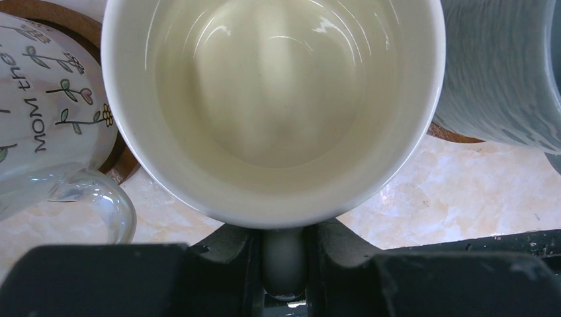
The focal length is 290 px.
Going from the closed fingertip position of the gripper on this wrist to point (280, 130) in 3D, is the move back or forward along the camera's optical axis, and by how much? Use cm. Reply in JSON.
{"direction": "back", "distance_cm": 2.2}

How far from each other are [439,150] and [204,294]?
0.175m

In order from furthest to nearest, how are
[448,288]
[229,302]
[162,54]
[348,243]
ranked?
[162,54] > [348,243] > [229,302] > [448,288]

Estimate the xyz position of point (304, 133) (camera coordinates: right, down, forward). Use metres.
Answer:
(0.008, -0.011, 0.125)

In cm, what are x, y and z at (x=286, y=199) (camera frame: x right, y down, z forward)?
(0.1, 1.3, 9.2)

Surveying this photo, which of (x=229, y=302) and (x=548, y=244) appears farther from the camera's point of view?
(x=548, y=244)

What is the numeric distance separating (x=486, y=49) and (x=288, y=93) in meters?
0.075

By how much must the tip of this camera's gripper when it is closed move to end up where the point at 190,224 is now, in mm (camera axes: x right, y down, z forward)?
(-62, 24, 38)

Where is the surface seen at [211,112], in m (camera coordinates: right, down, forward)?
(-0.032, -0.020, 0.123)

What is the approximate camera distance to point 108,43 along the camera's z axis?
8.1 cm

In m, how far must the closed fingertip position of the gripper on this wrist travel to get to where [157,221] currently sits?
0.093

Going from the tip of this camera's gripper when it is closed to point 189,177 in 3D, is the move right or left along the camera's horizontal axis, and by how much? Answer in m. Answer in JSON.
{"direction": "left", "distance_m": 0.030}

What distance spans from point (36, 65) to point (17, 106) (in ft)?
0.072

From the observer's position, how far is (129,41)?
0.278 feet

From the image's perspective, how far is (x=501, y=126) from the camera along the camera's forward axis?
0.108 metres

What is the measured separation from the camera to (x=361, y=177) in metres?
0.088

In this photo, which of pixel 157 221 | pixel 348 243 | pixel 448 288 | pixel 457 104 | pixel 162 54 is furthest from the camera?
pixel 157 221

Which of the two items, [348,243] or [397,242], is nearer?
[348,243]

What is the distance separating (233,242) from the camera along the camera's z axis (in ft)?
0.266

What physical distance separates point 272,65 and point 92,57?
0.312 ft

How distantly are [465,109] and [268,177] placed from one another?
0.089 metres

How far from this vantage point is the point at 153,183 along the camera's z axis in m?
0.180

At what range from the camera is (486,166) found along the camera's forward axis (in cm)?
18.5

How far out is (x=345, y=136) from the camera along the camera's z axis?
0.385 feet

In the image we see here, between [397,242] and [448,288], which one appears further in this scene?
[397,242]

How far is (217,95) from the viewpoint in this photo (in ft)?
0.408

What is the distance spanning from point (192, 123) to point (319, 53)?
0.062 metres
